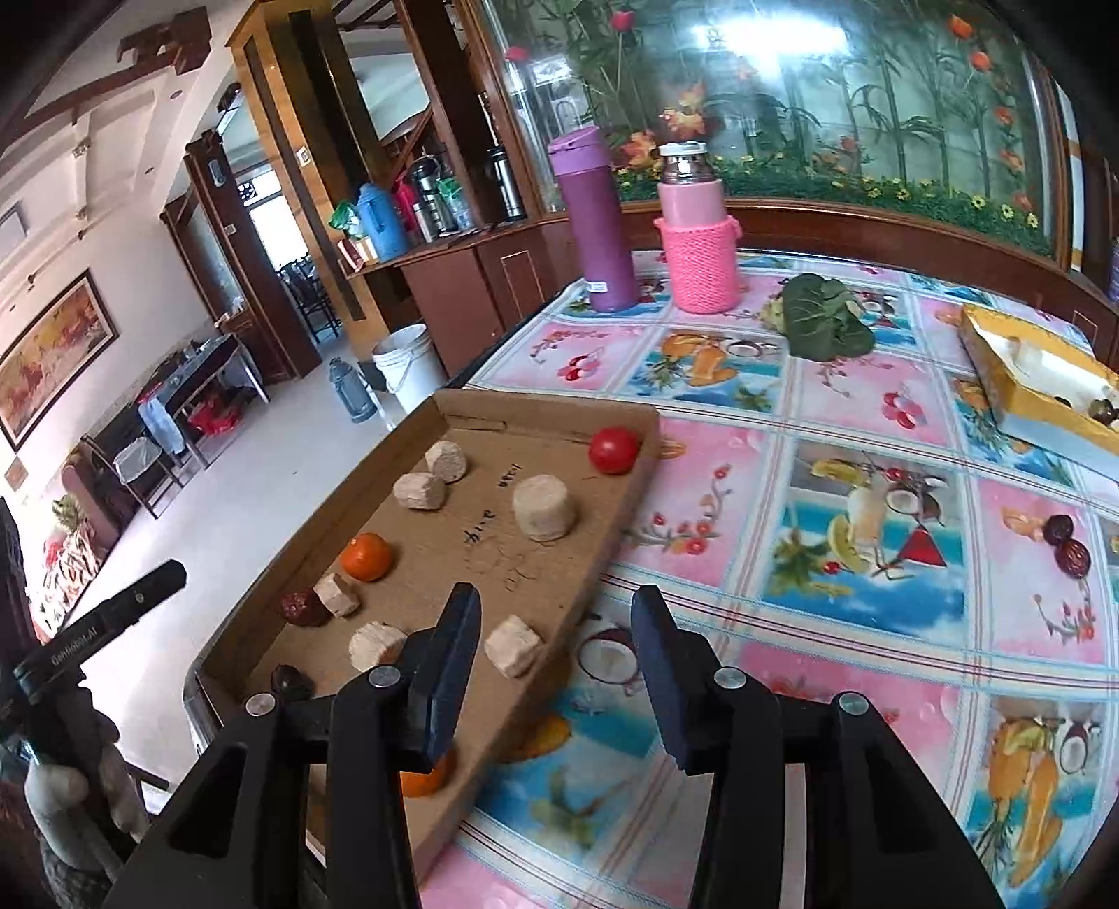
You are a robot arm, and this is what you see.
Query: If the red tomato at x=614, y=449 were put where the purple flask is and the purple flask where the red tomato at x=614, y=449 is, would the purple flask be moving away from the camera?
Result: No
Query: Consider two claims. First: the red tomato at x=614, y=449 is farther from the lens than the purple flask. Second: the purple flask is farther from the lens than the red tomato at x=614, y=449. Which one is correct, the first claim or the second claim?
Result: The second claim
